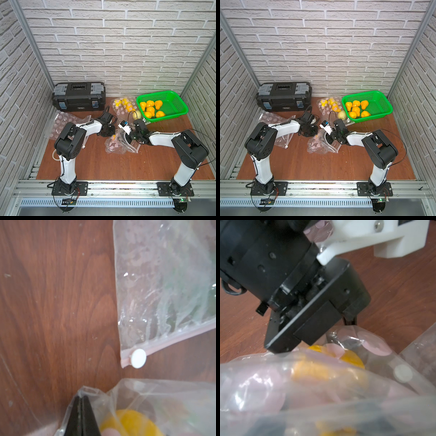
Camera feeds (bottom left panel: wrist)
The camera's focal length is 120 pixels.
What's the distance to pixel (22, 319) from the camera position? About 6.4 centimetres
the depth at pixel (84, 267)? About 8.1 centimetres
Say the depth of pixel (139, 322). About 11.4 centimetres
